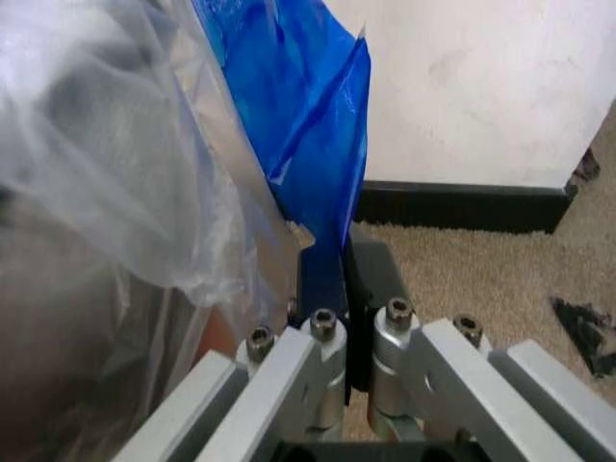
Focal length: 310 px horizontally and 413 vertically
Would you say pixel 419,260 is behind pixel 391,365, depth-wise, from the camera's view?
1) No 2) Yes
Answer: 2) Yes
Depth to pixel 464,139, please.
1) 33 cm 2) 54 cm 3) 20 cm 4) 88 cm
Answer: 1) 33 cm
Looking at this photo, what's the depth of pixel 551,204?
1) 54 cm 2) 17 cm 3) 25 cm 4) 37 cm
Answer: 4) 37 cm
Work out how far pixel 429,315 is from the camera's viewpoint.
1) 18 cm 2) 33 cm 3) 9 cm 4) 62 cm
Answer: 2) 33 cm
